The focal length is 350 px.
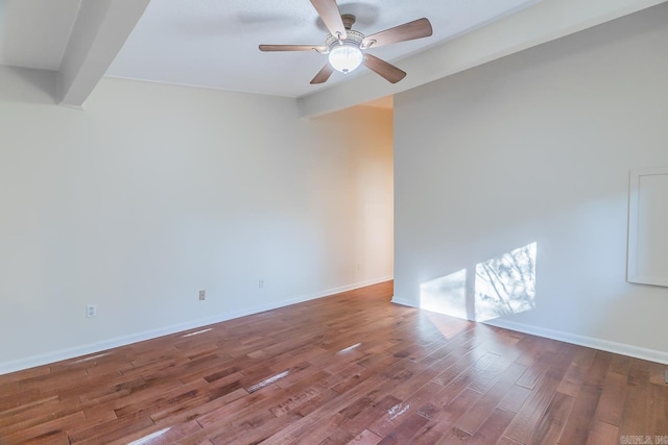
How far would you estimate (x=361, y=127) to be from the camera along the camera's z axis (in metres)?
5.44

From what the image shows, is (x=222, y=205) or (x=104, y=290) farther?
(x=222, y=205)

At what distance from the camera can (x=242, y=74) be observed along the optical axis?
137 inches

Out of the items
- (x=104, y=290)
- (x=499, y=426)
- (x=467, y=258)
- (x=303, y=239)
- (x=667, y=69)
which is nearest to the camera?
(x=499, y=426)

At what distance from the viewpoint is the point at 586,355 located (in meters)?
2.99

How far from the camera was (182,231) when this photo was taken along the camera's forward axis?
12.3ft

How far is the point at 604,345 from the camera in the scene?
3.08 m

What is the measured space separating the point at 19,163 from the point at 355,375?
128 inches

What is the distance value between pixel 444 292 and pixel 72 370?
3.76 m

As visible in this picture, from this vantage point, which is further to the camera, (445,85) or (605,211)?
(445,85)

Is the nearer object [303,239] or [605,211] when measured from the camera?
[605,211]

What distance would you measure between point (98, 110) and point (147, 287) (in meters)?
1.75

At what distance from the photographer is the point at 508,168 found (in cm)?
360

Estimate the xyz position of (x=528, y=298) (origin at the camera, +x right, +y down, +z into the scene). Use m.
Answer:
(1.97, 0.77, 3.52)

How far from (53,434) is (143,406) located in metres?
0.48

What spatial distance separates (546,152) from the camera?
3340 mm

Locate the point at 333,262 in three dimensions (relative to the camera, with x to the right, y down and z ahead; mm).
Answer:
(-8, 594, 5191)

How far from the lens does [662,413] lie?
2.18m

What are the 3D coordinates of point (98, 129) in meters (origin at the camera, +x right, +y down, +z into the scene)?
(-2.19, -0.86, 3.23)

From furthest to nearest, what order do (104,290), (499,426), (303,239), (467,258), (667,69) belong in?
1. (303,239)
2. (467,258)
3. (104,290)
4. (667,69)
5. (499,426)

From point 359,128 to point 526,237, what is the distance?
294 centimetres

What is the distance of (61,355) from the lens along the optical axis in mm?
3080

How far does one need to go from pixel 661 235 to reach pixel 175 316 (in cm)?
452
